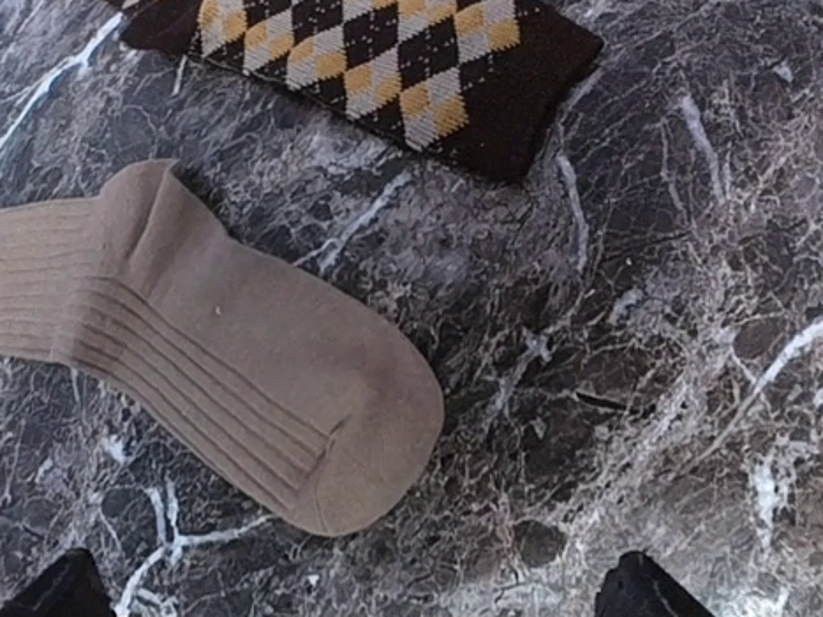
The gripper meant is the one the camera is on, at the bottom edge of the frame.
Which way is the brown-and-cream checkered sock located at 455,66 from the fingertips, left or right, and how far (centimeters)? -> 4 cm right, more or less.
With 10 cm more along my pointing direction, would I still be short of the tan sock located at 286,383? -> Yep.
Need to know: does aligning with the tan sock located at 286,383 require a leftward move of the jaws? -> Yep.
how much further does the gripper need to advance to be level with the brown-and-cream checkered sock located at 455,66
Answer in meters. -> 0.18 m.
